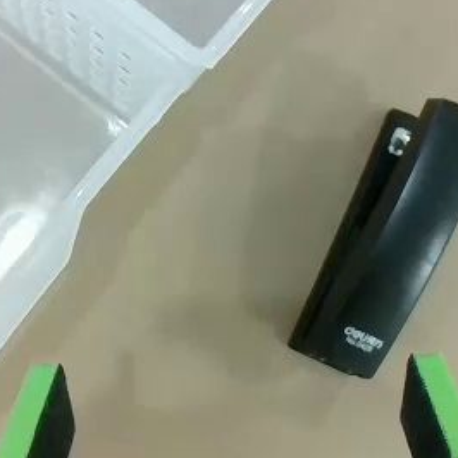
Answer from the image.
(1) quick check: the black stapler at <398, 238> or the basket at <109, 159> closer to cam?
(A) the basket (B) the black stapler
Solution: (A)
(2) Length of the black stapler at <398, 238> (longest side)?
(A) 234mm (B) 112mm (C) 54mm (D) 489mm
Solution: (B)
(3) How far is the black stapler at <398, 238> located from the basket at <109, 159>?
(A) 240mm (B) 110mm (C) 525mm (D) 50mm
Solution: (B)
